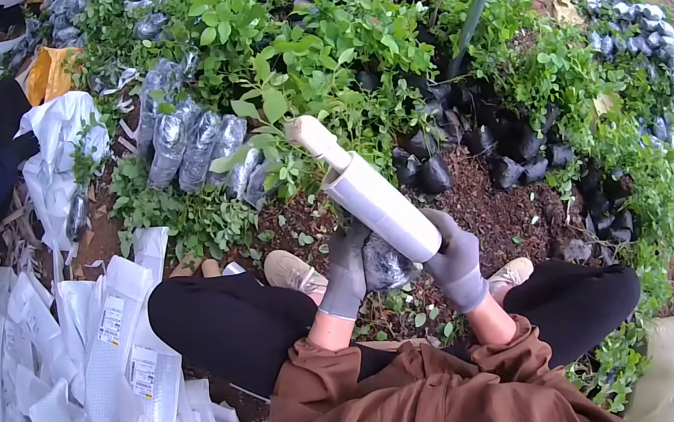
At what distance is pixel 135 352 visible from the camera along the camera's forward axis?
567 mm

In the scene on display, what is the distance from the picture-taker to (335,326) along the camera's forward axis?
40.7 cm

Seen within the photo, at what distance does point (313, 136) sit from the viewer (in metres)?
0.284

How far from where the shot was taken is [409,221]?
0.343 metres

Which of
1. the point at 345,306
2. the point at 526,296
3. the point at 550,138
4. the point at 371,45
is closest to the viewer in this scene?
the point at 345,306

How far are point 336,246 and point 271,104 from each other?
209 millimetres

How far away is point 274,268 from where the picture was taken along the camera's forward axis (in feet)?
2.438

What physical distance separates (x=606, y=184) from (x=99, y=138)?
1.775m

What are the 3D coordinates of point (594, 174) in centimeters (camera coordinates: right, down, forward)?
(92.9, -11.5, 84.5)

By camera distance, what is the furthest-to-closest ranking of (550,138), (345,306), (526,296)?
(550,138) > (526,296) > (345,306)

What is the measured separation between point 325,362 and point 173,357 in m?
0.447

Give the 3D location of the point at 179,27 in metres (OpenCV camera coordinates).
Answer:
(-0.549, -0.604, 0.831)

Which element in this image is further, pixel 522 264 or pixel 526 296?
pixel 522 264

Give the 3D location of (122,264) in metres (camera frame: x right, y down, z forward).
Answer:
(-0.522, 0.137, 0.624)

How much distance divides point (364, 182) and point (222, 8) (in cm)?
52.3

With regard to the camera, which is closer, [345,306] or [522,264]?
[345,306]

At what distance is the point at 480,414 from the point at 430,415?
0.051 metres

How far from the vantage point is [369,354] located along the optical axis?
0.525 meters

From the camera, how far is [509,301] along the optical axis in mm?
644

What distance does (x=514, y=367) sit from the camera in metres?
0.338

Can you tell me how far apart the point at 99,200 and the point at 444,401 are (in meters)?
1.061

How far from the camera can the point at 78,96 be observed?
715 millimetres

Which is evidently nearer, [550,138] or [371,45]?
[371,45]
